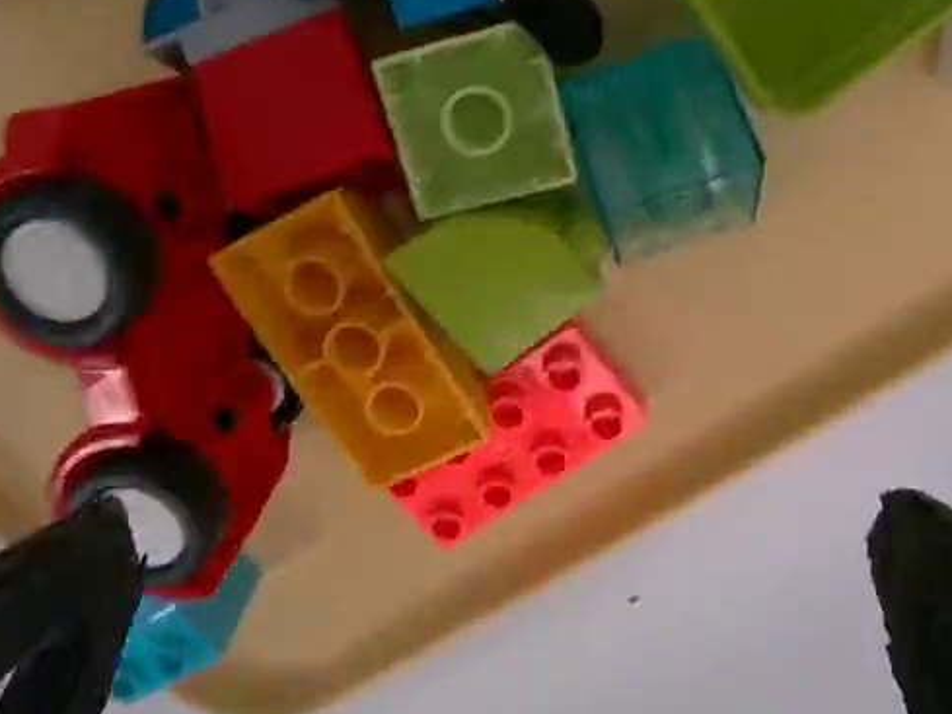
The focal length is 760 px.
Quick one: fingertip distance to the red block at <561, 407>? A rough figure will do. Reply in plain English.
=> 3 inches, roughly.
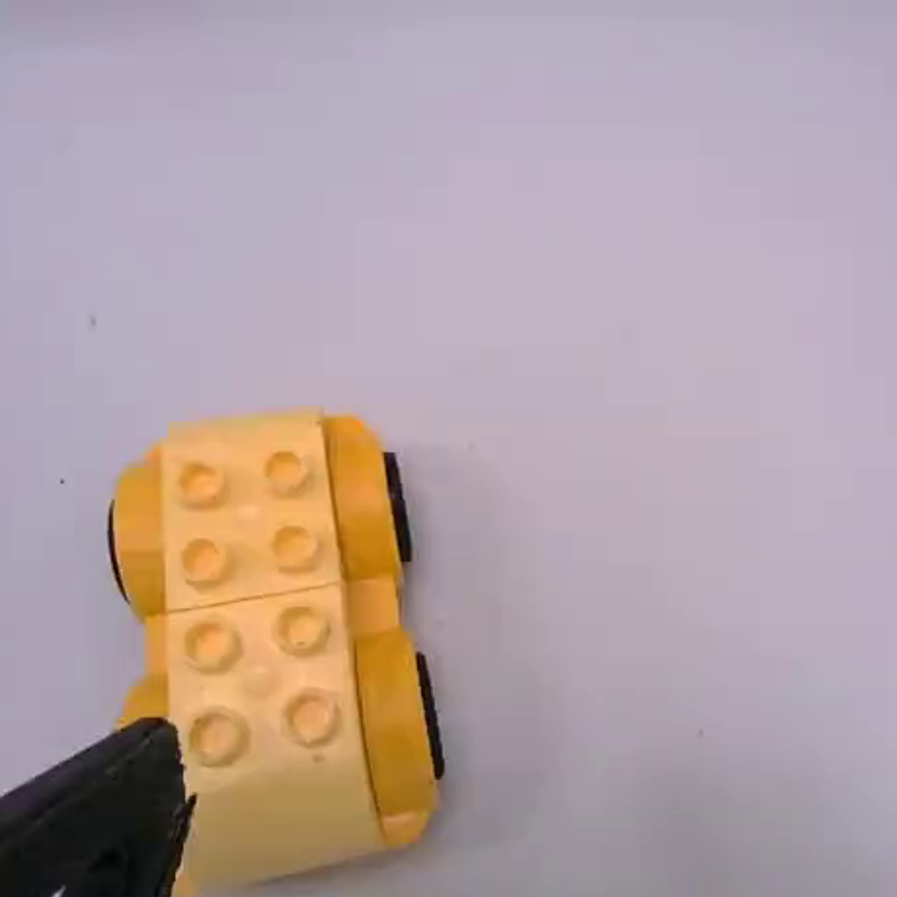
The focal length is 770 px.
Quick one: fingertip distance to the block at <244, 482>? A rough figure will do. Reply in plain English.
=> 4 inches, roughly.
